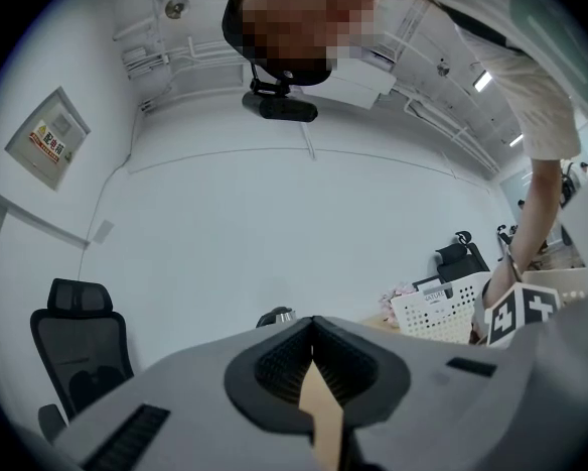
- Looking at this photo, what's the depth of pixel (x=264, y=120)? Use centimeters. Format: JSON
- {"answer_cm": 133.4}
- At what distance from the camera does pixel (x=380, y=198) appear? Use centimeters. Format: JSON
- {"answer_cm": 118.7}
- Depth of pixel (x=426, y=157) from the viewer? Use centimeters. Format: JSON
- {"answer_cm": 164.5}
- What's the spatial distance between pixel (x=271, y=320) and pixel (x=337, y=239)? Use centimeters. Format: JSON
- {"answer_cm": 66.2}
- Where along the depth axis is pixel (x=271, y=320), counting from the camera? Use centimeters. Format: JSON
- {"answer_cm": 56.1}
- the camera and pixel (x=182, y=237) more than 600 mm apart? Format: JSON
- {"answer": true}
